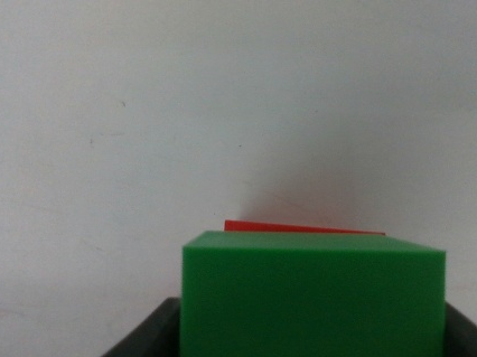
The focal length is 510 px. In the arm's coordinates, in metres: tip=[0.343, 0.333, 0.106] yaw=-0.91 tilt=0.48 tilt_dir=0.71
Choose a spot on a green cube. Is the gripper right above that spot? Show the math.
Green cube: at (312, 317)
Spot straight below the gripper: (301, 335)
Error right in the picture ~ 0.002 m
Error up in the picture ~ 0.005 m
Picture right, in the arm's axes = (cos(yaw), sin(yaw)) = (cos(-0.91), sin(-0.91)) = (0.614, -0.790)
Picture up, in the arm's axes = (-sin(yaw), cos(yaw)) = (0.790, 0.614)
Move = error right * picture right + error up * picture up = 0.002 * (0.614, -0.790) + 0.005 * (0.790, 0.614) = (0.005, 0.001) m
Goal = tip + move = (0.343, 0.333) + (0.005, 0.001) = (0.348, 0.334) m
Length of the move = sqrt(0.005**2 + 0.001**2) = 0.005 m
Lined up (within 0.02 m)? 0.005 < 0.02, so yes
